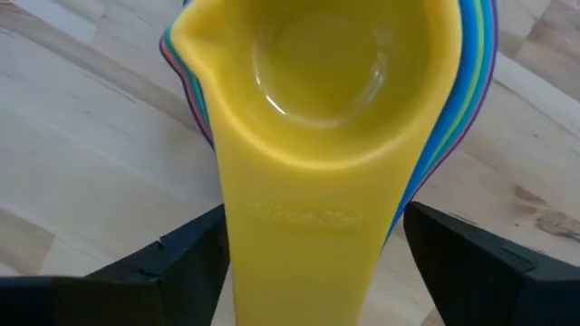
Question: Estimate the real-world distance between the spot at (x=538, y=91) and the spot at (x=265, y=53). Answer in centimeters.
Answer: 13.0 cm

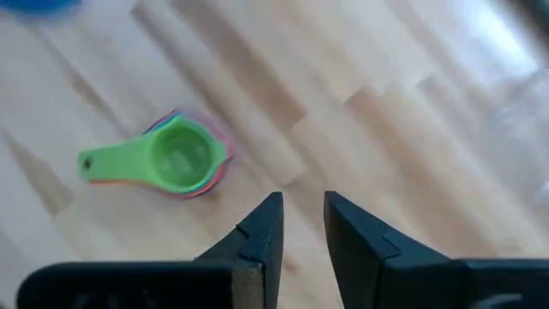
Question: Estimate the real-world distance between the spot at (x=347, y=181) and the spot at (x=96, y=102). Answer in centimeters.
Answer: 31.3 cm

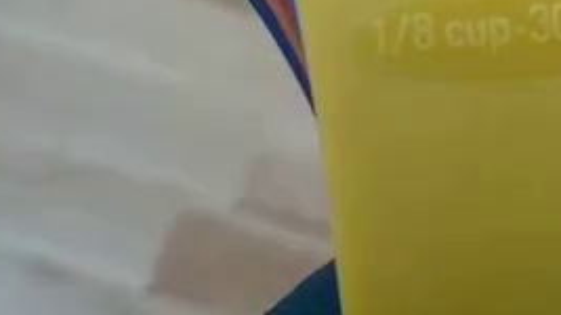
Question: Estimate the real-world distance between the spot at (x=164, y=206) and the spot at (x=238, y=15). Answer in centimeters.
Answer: 9.6 cm

